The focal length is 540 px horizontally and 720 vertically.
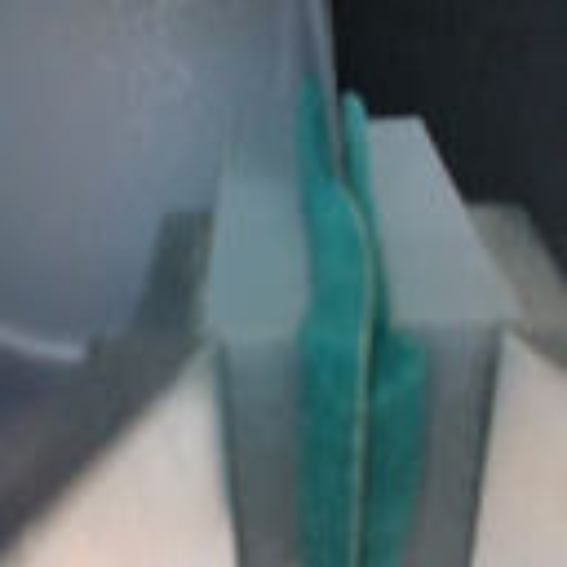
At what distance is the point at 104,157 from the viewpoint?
0.358ft

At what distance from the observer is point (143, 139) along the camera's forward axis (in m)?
0.11

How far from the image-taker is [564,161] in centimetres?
10.9

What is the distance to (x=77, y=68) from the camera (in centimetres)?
10.6
